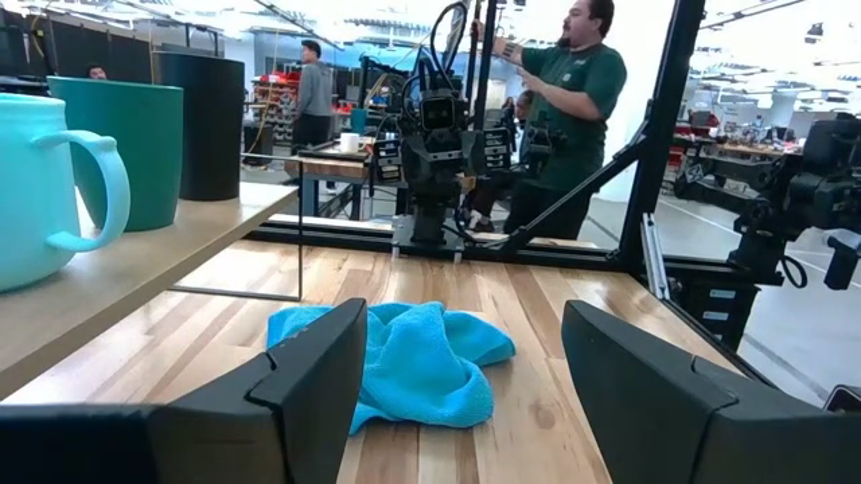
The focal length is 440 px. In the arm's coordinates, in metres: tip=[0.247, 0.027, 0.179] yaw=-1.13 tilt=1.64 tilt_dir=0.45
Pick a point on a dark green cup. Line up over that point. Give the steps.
Dark green cup: at (129, 112)
Going straight down, the gripper lands: below the image
Error right in the image ≈ -0.215 m
Error up in the image ≈ 0.196 m
Image right, in the arm's axes = (cos(yaw), sin(yaw)) = (cos(-1.13), sin(-1.13)) = (0.427, -0.904)
Image up, in the arm's axes = (-sin(yaw), cos(yaw)) = (0.904, 0.427)
Move = error right · image right + error up · image up = -0.215 · (0.427, -0.904) + 0.196 · (0.904, 0.427) = (0.085, 0.278) m
Target = tip + move = (0.247, 0.027) + (0.085, 0.278) = (0.332, 0.305) m
Length of the move = √(0.085² + 0.278²) = 0.291 m
Lined up before moving (within 0.02 m)? 0.291 ≥ 0.02, so no
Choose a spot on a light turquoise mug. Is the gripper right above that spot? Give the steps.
Light turquoise mug: at (41, 223)
Going straight down, the gripper lands: below the image
Error right in the image ≈ -0.201 m
Error up in the image ≈ 0.104 m
Image right, in the arm's axes = (cos(yaw), sin(yaw)) = (cos(-1.13), sin(-1.13)) = (0.427, -0.904)
Image up, in the arm's axes = (-sin(yaw), cos(yaw)) = (0.904, 0.427)
Move = error right · image right + error up · image up = -0.201 · (0.427, -0.904) + 0.104 · (0.904, 0.427) = (0.008, 0.226) m
Target = tip + move = (0.247, 0.027) + (0.008, 0.226) = (0.255, 0.253) m
Length of the move = √(0.008² + 0.226²) = 0.226 m
Lined up (within 0.02 m)? 0.226 ≥ 0.02, so no
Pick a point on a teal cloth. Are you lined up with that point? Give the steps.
Teal cloth: at (432, 343)
Going straight down, the gripper lands: below the image
Error right in the image ≈ -0.001 m
Error up in the image ≈ 0.242 m
Image right, in the arm's axes = (cos(yaw), sin(yaw)) = (cos(-1.13), sin(-1.13)) = (0.427, -0.904)
Image up, in the arm's axes = (-sin(yaw), cos(yaw)) = (0.904, 0.427)
Move = error right · image right + error up · image up = -0.001 · (0.427, -0.904) + 0.242 · (0.904, 0.427) = (0.218, 0.104) m
Target = tip + move = (0.247, 0.027) + (0.218, 0.104) = (0.465, 0.131) m
Length of the move = √(0.218² + 0.104²) = 0.242 m
Lined up (within 0.02 m)? 0.242 ≥ 0.02, so no
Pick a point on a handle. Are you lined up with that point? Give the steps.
Handle: at (100, 145)
Going straight down, the gripper lands: below the image
Error right in the image ≈ -0.169 m
Error up in the image ≈ 0.105 m
Image right, in the arm's axes = (cos(yaw), sin(yaw)) = (cos(-1.13), sin(-1.13)) = (0.427, -0.904)
Image up, in the arm's axes = (-sin(yaw), cos(yaw)) = (0.904, 0.427)
Move = error right · image right + error up · image up = -0.169 · (0.427, -0.904) + 0.105 · (0.904, 0.427) = (0.023, 0.198) m
Target = tip + move = (0.247, 0.027) + (0.023, 0.198) = (0.270, 0.225) m
Length of the move = √(0.023² + 0.198²) = 0.199 m
Lined up (within 0.02 m)? 0.199 ≥ 0.02, so no
